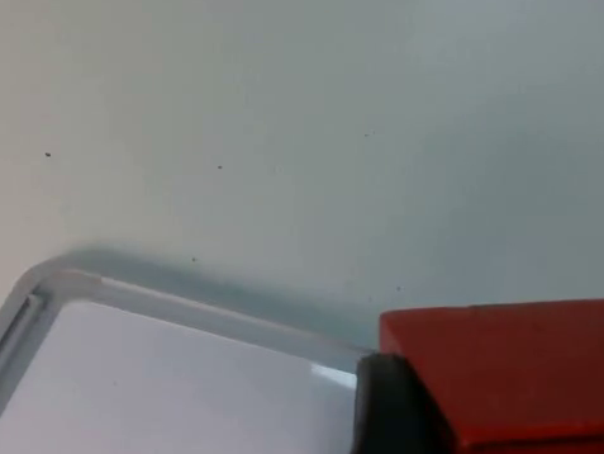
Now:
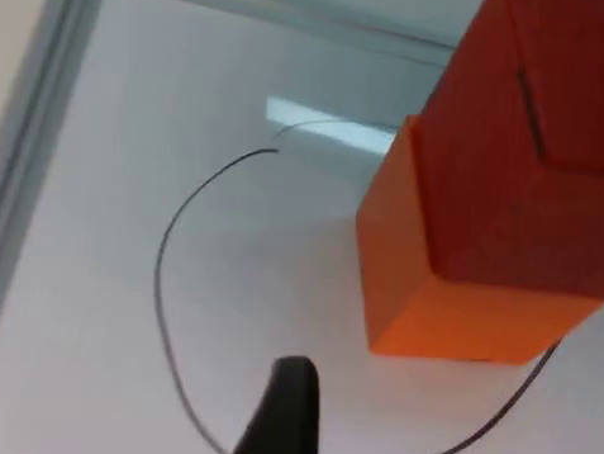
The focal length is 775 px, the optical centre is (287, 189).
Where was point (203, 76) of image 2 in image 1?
[151, 410]
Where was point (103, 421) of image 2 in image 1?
out of view
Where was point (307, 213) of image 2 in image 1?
out of view
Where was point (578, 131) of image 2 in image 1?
out of view
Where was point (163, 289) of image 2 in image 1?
out of view
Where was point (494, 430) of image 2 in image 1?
out of view
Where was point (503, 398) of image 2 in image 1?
out of view
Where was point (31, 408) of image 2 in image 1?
out of view
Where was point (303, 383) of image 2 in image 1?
on the gripper
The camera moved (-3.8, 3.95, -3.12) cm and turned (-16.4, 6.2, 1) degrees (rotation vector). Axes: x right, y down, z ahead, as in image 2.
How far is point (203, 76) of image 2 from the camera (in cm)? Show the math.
In image 1: (151, 410)
Lens distortion: small
Corrected for the turn = (151, 410) rotated by (16.4, -6.2, -1) degrees = (71, 188)
Shift in x = 71 - 203 = -132 px
Pixels from centre = 71 - 287 = -216 px
Depth = (focal length * move right - pixels from centre * move ahead) / shift = (775 * (-3.8) - (-216) * (-3.12)) / (-132) = (-2945 - 673.92) / (-132) = -3618.92 / (-132) = 27.4 cm
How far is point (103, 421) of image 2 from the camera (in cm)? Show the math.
In image 1: out of view, so can't triangulate
Depth ≈ 20.7 cm
